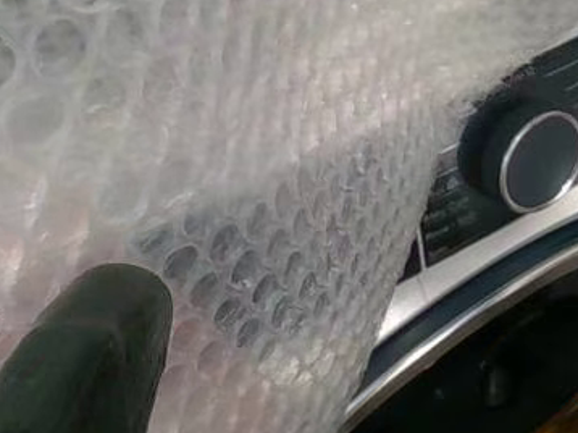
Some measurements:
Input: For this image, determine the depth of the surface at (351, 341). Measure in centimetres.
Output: 18.5 cm
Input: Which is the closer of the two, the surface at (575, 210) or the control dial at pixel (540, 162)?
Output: The control dial at pixel (540, 162)
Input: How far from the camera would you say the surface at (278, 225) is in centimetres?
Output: 17.6 cm
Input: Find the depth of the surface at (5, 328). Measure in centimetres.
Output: 10.7 cm
